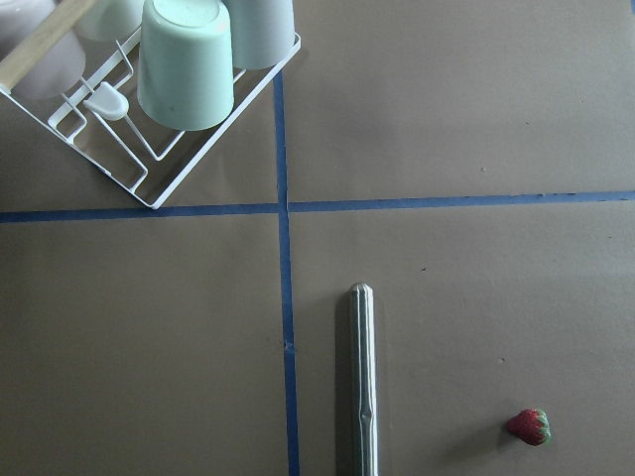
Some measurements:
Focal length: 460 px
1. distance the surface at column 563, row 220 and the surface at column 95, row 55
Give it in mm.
~496 millimeters
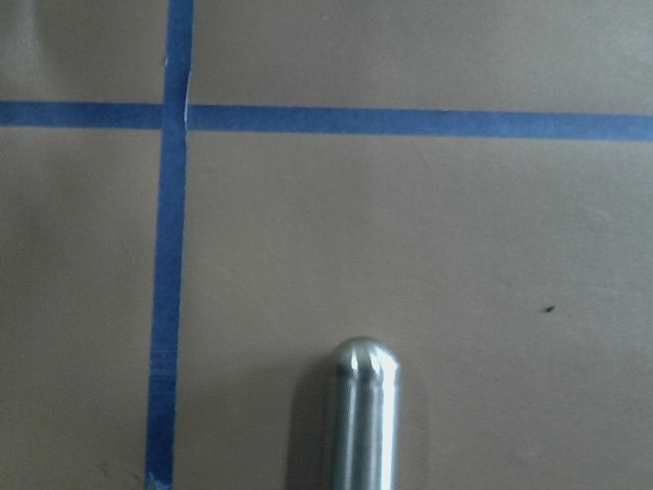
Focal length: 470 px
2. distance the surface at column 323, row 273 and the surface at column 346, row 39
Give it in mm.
~87 millimeters
